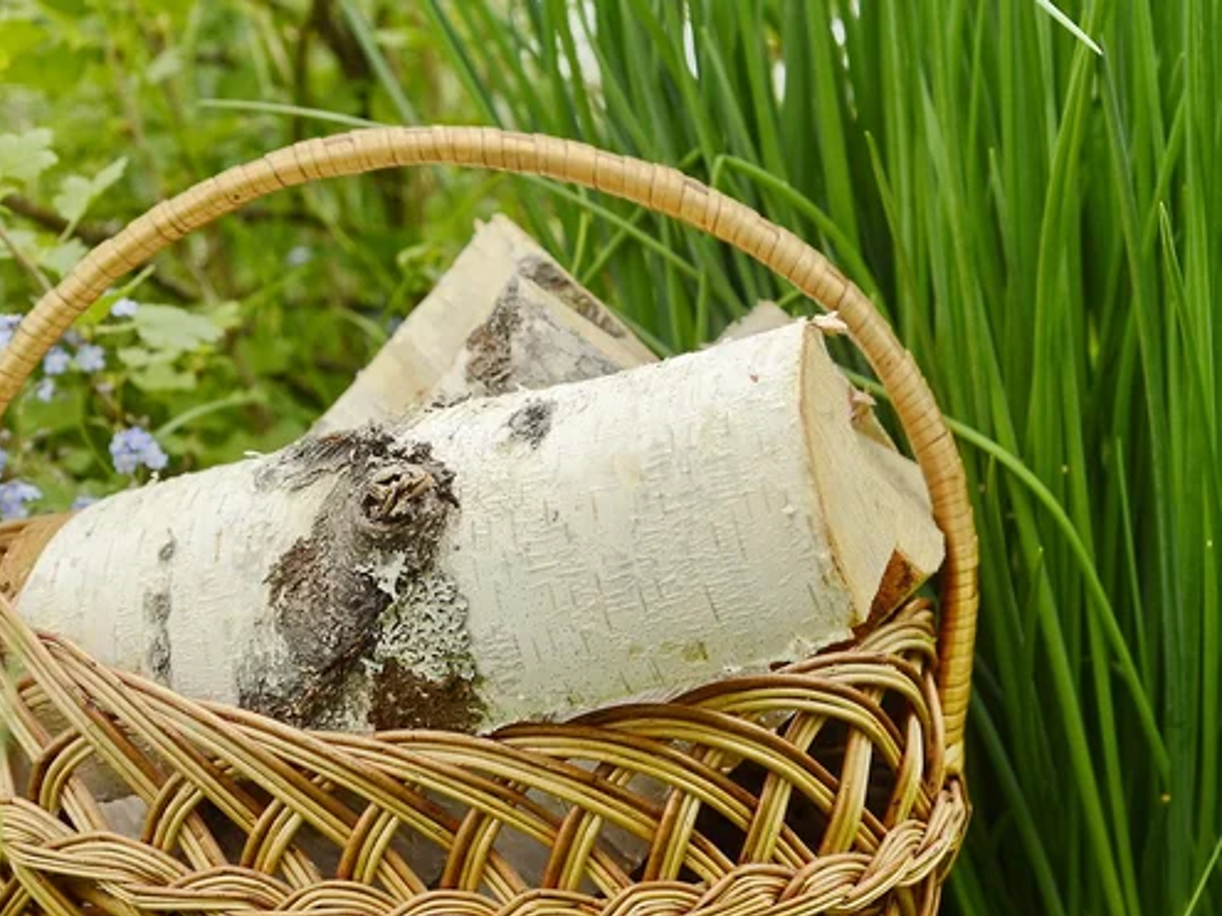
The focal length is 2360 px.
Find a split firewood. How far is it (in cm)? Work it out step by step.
Position in the image: (507, 551)
Opposite edges: (33, 618), (922, 492)
Size in pixels = sqrt((922 - 33)^2 + (618 - 492)^2) = 898 px
Physical size ≈ 31.0 cm
Distance = focal length * physical size / size in pixels = 2360 * 31.0 / 898 = 81.5 cm
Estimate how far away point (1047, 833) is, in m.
0.980
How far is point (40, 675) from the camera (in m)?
0.838
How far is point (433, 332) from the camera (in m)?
1.013
